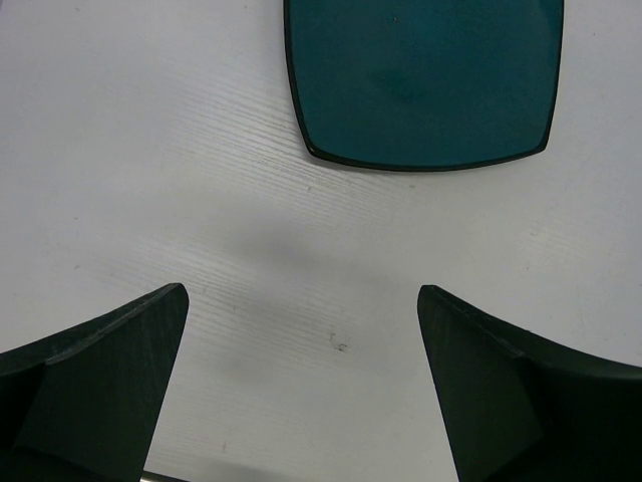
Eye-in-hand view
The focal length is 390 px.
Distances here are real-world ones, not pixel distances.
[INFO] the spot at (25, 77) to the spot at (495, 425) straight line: 32.2 centimetres.
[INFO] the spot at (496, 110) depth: 26.4 centimetres.
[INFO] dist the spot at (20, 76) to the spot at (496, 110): 31.6 centimetres.
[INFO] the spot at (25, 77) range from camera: 25.4 centimetres.
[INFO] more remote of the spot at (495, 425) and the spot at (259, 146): The spot at (259, 146).
